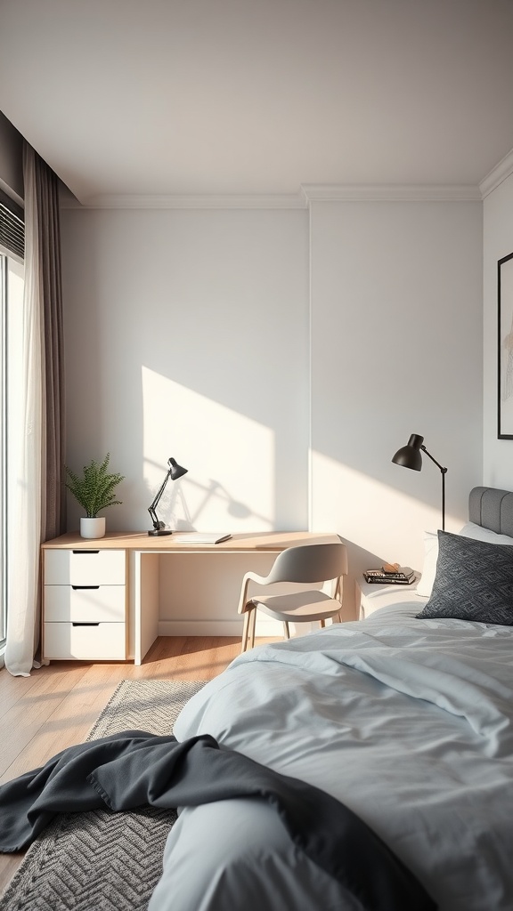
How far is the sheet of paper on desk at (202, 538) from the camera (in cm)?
388.9
